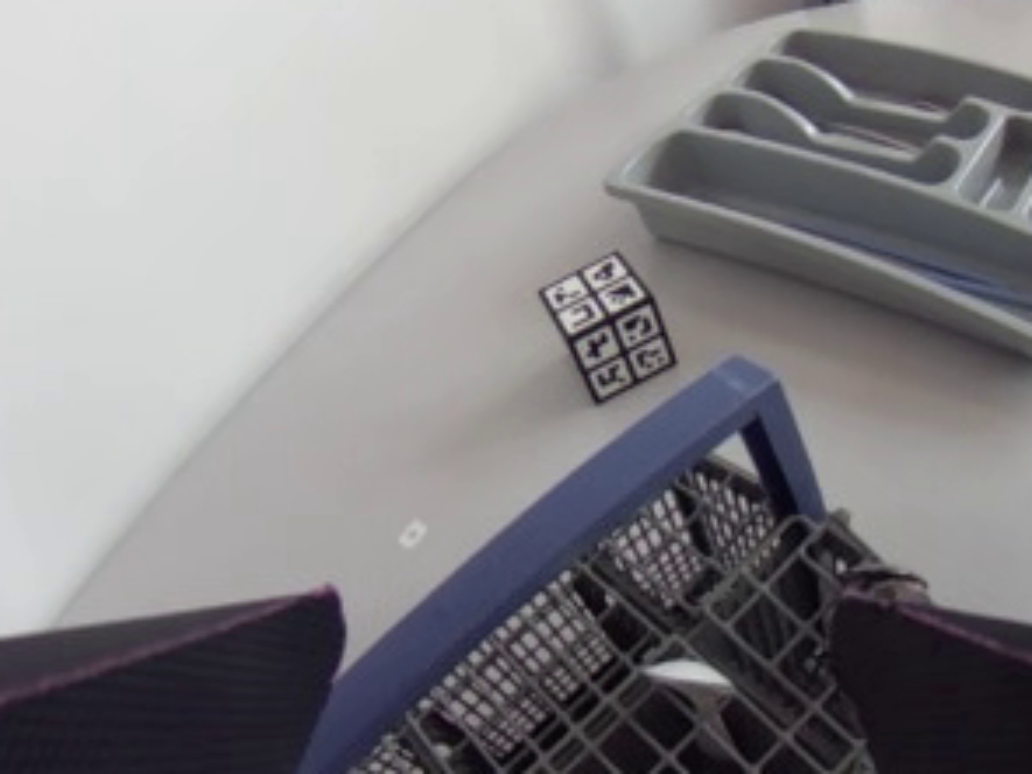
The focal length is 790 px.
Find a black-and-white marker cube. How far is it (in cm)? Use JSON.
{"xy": [603, 309], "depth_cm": 47.9}
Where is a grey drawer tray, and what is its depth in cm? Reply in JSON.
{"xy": [851, 141], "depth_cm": 58.2}
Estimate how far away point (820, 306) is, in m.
0.508
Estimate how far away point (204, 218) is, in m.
0.600
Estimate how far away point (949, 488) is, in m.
0.392
